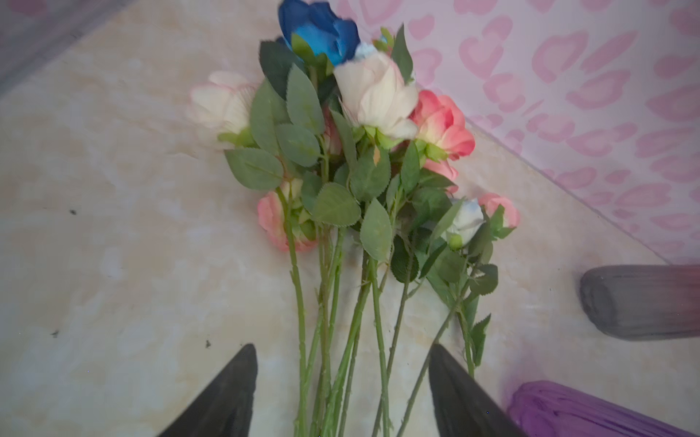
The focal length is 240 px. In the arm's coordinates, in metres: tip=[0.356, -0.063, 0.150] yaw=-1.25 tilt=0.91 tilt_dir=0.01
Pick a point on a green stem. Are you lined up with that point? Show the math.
Green stem: pixel (300, 416)
Going straight down, the gripper lands at: (277, 340)
Gap right in the picture ~ 0.018 m
Gap up in the picture ~ -0.048 m
Picture right, in the arm's axes = (cos(yaw), sin(yaw)) = (cos(-1.25), sin(-1.25)) = (0.315, -0.949)
Picture up, in the arm's axes = (-sin(yaw), cos(yaw)) = (0.949, 0.315)
Move = gap right * picture right + gap up * picture up = 0.018 * (0.315, -0.949) + (-0.048) * (0.949, 0.315) = (-0.040, -0.032) m
New position = tip + move = (0.356, -0.063) + (-0.040, -0.032) = (0.316, -0.095) m
Length of the move = sqrt((-0.040)**2 + (-0.032)**2) = 0.051 m
Lined up (within 0.02 m)? 0.051 >= 0.02, so no
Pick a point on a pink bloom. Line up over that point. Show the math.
Pink bloom: pixel (438, 117)
Going straight down, the gripper lands at: (277, 340)
Gap right in the picture ~ 0.138 m
Gap up in the picture ~ 0.207 m
Picture right, in the arm's axes = (cos(yaw), sin(yaw)) = (cos(-1.25), sin(-1.25)) = (0.315, -0.949)
Picture up, in the arm's axes = (-sin(yaw), cos(yaw)) = (0.949, 0.315)
Move = gap right * picture right + gap up * picture up = 0.138 * (0.315, -0.949) + 0.207 * (0.949, 0.315) = (0.240, -0.066) m
New position = tip + move = (0.356, -0.063) + (0.240, -0.066) = (0.596, -0.129) m
Length of the move = sqrt(0.240**2 + (-0.066)**2) = 0.249 m
Lined up before the move (within 0.02 m)? 0.249 >= 0.02, so no
